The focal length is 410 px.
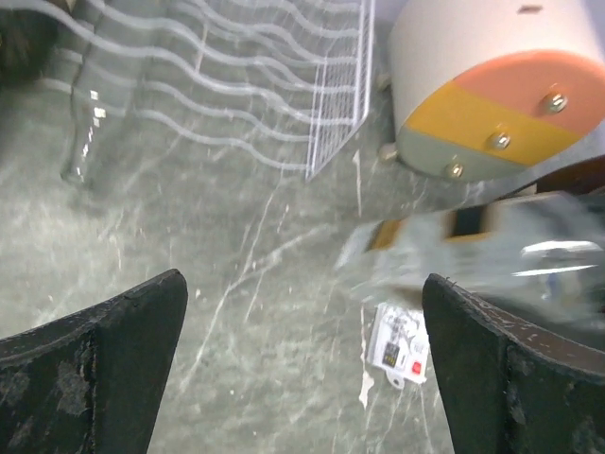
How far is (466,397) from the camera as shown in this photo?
101mm

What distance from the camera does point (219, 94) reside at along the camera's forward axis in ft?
1.643

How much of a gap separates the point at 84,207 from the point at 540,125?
50.2 cm

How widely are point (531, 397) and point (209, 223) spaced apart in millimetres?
402

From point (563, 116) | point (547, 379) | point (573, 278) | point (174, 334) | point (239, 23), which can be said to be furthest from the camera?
point (239, 23)

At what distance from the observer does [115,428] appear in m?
0.100

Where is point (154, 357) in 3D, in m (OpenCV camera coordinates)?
(-0.044, 0.039, 0.123)

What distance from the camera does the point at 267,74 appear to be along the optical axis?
1.771 feet

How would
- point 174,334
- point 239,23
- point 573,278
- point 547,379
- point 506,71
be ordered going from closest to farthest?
point 547,379 → point 174,334 → point 573,278 → point 506,71 → point 239,23

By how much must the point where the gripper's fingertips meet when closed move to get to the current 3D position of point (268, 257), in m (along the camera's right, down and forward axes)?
(-0.037, 0.016, 0.309)

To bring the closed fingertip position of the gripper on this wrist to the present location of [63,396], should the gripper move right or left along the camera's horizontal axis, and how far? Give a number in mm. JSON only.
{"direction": "left", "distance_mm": 47}

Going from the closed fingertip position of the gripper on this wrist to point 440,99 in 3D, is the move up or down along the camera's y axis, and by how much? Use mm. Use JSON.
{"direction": "up", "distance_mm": 156}

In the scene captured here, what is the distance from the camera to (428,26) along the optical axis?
467 mm

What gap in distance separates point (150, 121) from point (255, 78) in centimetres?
15.1

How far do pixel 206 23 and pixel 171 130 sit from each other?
0.551 feet

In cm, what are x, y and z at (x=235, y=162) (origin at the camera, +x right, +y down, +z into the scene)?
(-7.7, -7.5, 48.1)

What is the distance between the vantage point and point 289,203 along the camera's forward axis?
1.616ft

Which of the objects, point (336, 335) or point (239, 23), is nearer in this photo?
point (336, 335)

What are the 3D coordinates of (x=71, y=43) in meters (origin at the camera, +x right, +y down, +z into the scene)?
(-0.246, -0.195, 0.443)

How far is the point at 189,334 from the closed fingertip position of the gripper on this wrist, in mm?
285

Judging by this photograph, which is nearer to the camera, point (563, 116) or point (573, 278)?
point (573, 278)

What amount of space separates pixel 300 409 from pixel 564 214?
0.312 metres

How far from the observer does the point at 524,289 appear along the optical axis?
0.206 metres

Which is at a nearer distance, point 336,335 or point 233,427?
point 233,427

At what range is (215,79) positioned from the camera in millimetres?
505

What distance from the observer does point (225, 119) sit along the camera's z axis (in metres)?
0.493

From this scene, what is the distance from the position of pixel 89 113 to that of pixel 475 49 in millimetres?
382
